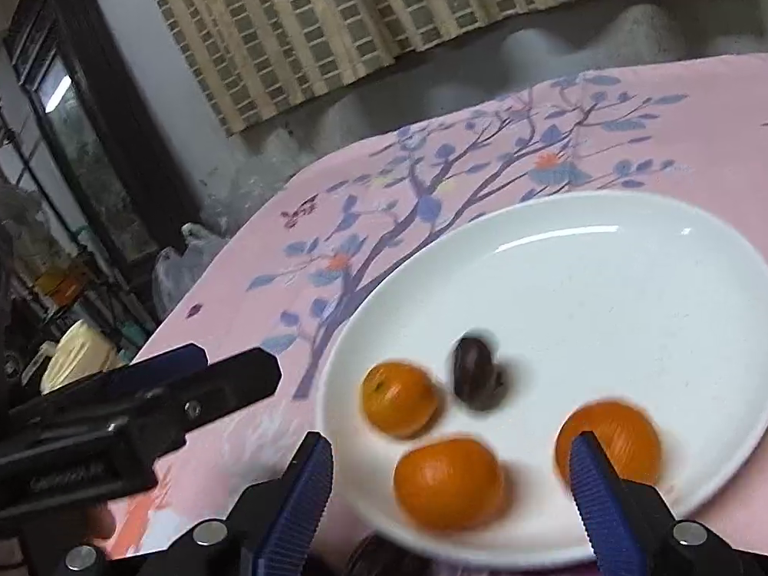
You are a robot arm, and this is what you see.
Operator: Say the depth of the white plate. Give it in centimetres. Say it as you would aloud.
Robot: twenty-six centimetres
Operator: will need to grip the large orange at (451,481), how wide is it
Give it in centimetres. Say it as you would aloud.
Robot: four centimetres
Operator: Depth to the large orange at (451,481), please. Give it in centimetres. Say it as you would aloud.
Robot: eighteen centimetres
